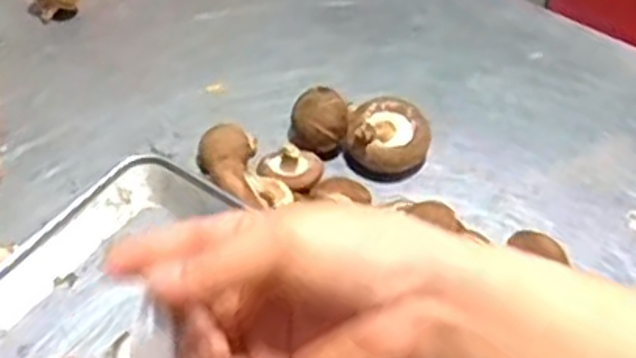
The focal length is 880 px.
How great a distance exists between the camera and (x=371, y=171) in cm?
70.8

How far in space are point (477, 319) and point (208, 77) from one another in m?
0.506

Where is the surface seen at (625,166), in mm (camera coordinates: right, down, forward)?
(258, -11, 738)

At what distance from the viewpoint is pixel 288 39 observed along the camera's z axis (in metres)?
0.810

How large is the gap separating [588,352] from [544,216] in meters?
0.393

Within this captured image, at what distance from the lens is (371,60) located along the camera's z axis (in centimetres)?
80.4

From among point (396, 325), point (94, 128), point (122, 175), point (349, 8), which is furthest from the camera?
point (349, 8)

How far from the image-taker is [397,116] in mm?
717

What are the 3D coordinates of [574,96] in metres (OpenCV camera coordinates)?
(0.230, -0.074, 0.784)

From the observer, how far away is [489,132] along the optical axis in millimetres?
754

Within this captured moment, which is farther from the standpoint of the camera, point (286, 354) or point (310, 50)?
point (310, 50)

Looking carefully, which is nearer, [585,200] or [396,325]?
[396,325]

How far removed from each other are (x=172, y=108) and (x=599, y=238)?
366mm

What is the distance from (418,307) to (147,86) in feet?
1.671

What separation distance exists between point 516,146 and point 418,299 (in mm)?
456

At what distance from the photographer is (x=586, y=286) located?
0.323 m

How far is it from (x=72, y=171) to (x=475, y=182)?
1.071 ft

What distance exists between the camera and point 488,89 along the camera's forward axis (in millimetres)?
791

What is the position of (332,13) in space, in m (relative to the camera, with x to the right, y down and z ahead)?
(0.014, -0.159, 0.837)

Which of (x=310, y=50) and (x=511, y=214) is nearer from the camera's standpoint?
(x=511, y=214)

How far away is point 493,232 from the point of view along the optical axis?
2.245 ft

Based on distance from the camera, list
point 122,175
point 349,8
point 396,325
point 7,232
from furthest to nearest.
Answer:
1. point 349,8
2. point 7,232
3. point 122,175
4. point 396,325

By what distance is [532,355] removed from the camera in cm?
31.0
